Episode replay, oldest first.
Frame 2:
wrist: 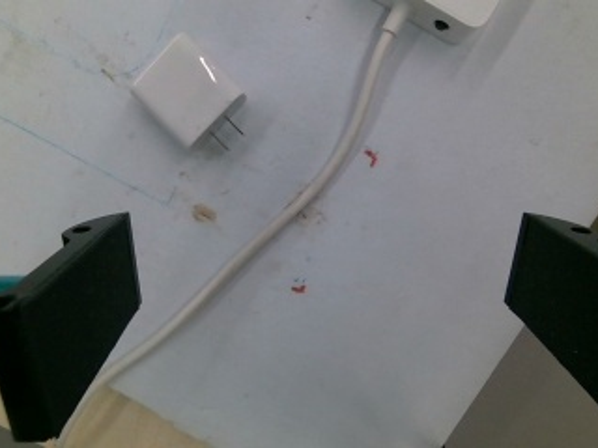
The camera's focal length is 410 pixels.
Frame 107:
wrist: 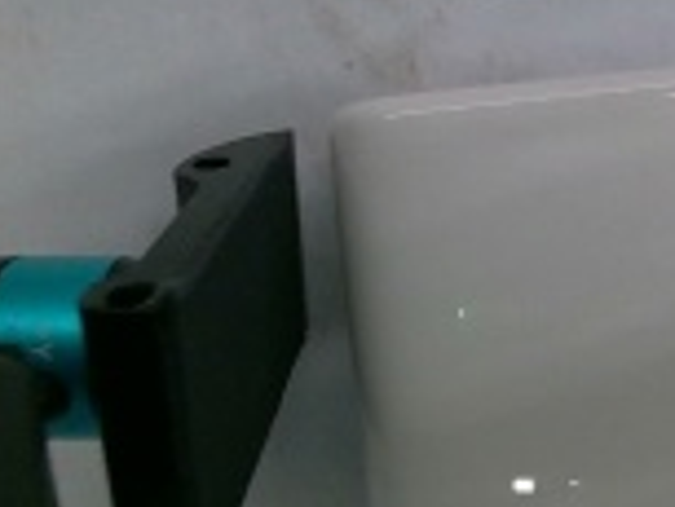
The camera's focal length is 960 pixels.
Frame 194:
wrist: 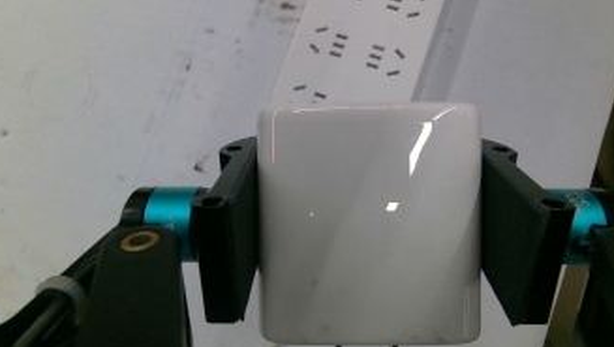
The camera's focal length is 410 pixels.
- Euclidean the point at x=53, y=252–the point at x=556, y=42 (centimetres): 38.8
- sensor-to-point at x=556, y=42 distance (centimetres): 27.5
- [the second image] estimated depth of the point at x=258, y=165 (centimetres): 8.7
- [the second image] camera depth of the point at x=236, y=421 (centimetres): 7.9
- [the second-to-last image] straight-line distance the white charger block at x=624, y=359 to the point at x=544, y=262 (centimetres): 1.0
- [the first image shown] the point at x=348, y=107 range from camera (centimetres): 25.2
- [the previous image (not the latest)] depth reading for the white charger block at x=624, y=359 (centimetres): 7.7
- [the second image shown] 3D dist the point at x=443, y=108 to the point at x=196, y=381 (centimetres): 2.9
